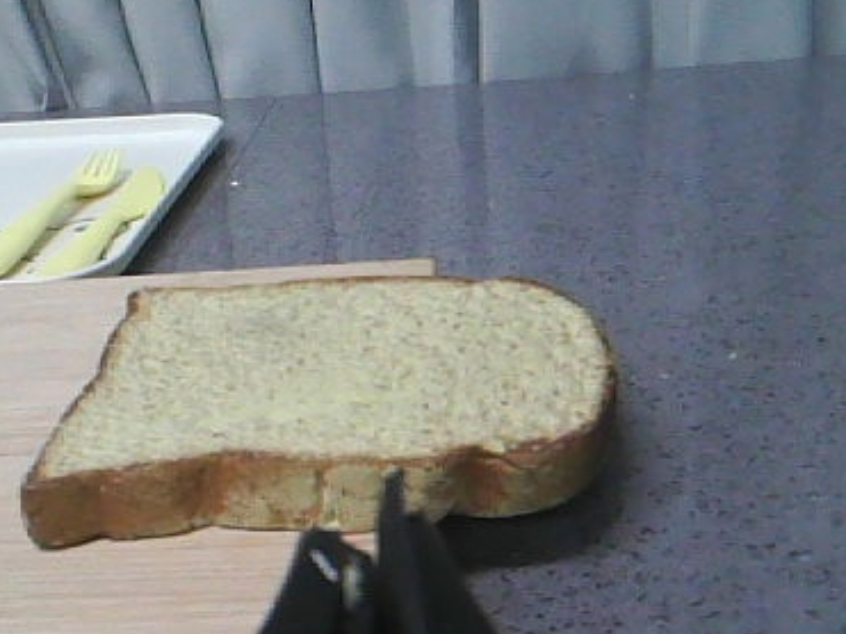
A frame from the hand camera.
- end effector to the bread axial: 16.1 cm
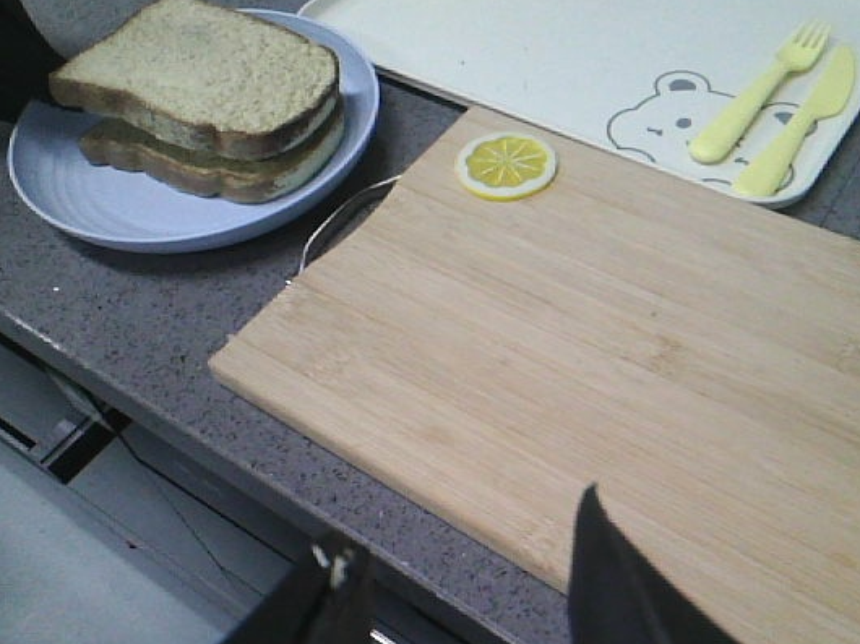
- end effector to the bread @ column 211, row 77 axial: 39.5 cm
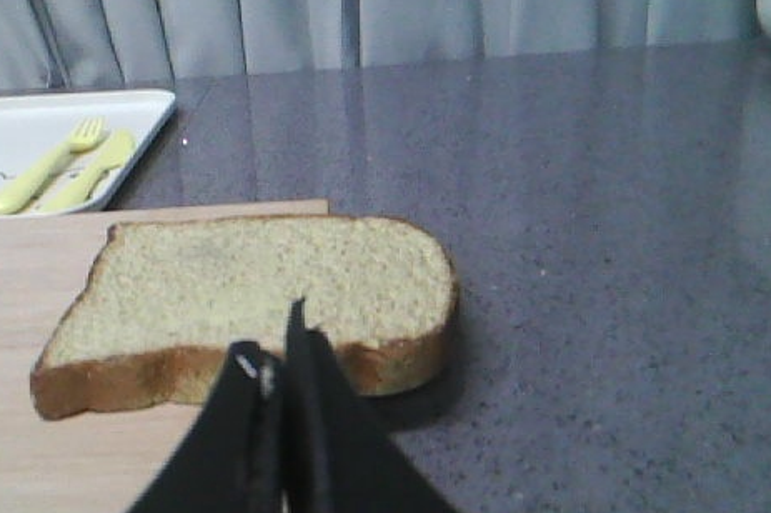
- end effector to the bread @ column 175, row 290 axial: 17.3 cm
